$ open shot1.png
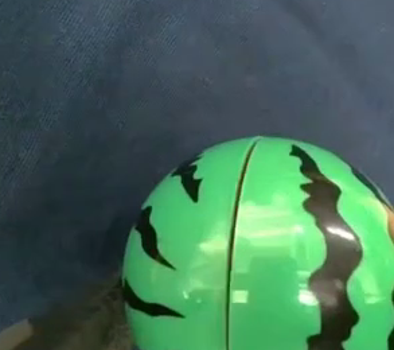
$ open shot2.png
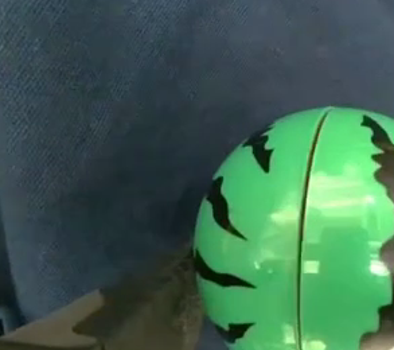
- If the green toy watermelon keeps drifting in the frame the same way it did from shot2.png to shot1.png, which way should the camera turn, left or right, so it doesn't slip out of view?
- left
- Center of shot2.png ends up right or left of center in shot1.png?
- left
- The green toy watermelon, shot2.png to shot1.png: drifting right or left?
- left
